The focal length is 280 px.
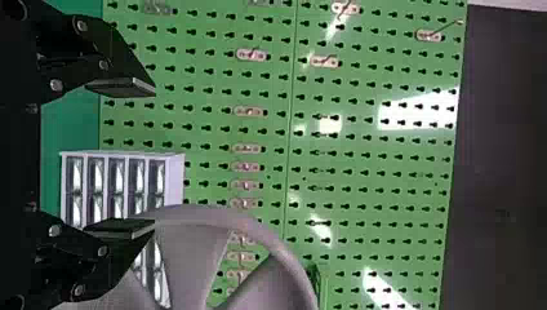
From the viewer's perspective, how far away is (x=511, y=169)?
911mm

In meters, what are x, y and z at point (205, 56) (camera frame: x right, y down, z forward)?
(-0.177, -0.265, 0.732)

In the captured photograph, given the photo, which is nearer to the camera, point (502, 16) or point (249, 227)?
point (249, 227)

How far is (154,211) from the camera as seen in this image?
0.286 metres

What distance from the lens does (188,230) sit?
301 mm

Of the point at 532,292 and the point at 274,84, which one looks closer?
the point at 274,84

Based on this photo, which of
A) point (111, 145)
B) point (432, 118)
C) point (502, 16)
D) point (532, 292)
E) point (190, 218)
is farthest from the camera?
point (532, 292)

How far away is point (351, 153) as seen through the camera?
0.792 metres

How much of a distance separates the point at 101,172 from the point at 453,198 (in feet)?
3.301

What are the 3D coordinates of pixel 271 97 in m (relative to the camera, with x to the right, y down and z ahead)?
(-0.003, -0.161, 0.755)

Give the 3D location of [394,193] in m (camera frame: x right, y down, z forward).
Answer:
(0.354, 0.105, 0.810)

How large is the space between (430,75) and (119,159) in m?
0.840

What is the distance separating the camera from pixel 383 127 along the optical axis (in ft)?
2.598

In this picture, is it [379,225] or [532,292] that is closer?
[379,225]

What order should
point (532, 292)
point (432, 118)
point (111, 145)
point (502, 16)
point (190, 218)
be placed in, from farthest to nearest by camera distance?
1. point (532, 292)
2. point (502, 16)
3. point (432, 118)
4. point (111, 145)
5. point (190, 218)

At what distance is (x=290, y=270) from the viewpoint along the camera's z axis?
29.6cm

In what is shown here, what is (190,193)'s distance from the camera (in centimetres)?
75.0

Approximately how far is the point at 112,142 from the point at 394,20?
0.840 m

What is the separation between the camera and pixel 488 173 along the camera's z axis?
2.971 feet

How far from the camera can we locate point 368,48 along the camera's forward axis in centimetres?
77.3

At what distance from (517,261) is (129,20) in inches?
55.65

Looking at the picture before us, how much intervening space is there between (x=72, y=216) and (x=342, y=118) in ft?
2.253

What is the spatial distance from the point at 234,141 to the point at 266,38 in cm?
29.8
